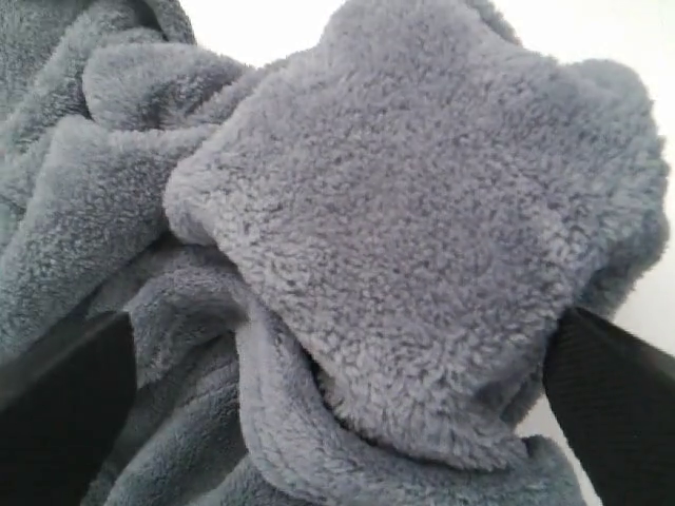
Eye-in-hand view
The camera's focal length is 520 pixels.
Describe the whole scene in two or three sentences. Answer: A crumpled, fluffy grey cloth, like a towel or blanket, fills most of the view, with loose folds on the left and a bunched-up part in the middle. It lies against a plain white background. Dark gripper fingers reach in from the lower left and right edges.
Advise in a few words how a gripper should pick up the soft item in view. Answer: Pinch a raised fold and lift.
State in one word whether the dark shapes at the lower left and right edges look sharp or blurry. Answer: Blurry
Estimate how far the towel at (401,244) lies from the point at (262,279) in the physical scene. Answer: Looks like 3.4 centimetres.
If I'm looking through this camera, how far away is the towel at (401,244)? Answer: The towel at (401,244) sits about 11.5 centimetres away.
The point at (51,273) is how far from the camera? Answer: 16.5 centimetres or so.
